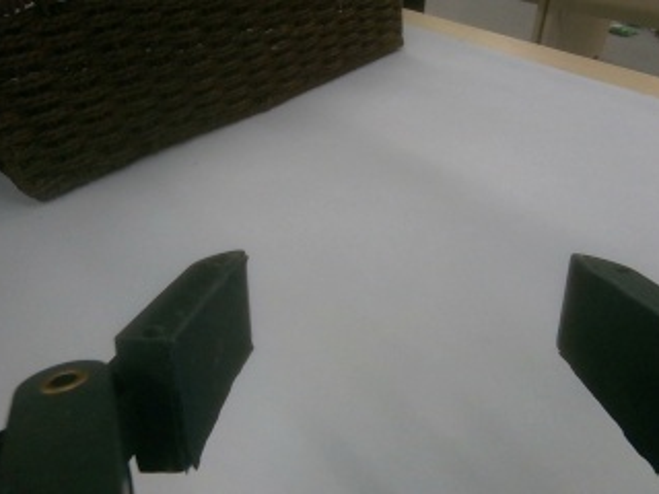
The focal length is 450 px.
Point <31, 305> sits twenty-six centimetres from the camera.
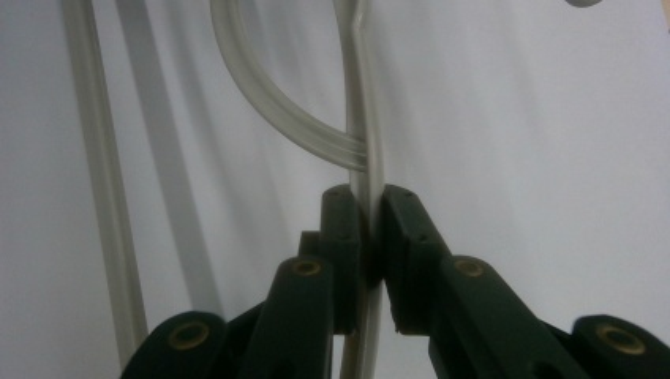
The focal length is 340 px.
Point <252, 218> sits sixteen centimetres from the camera.
